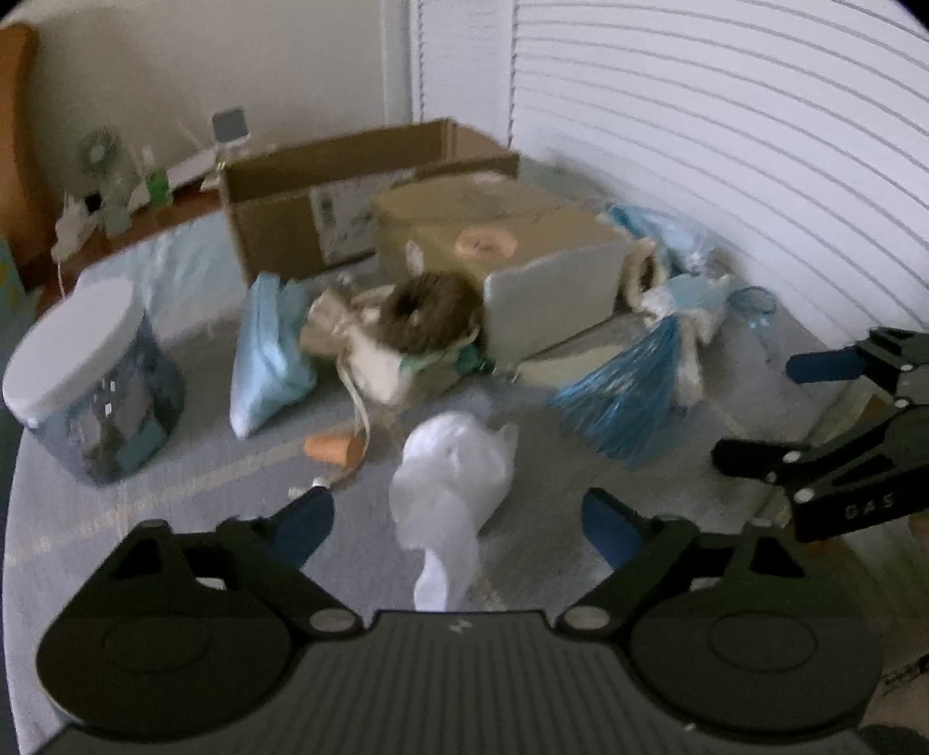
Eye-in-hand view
To avoid crossing, the arm entering from the image's left edge should take which object, the blue packet seen at (267, 355) or the white-lidded jar?
Answer: the white-lidded jar
Which border of the frame, left or right, lies furthest from the white-lidded jar?
Answer: right
Suppose the blue packet seen at (267, 355) gets nudged to the left in the picture; would it end up more centred?
Answer: no
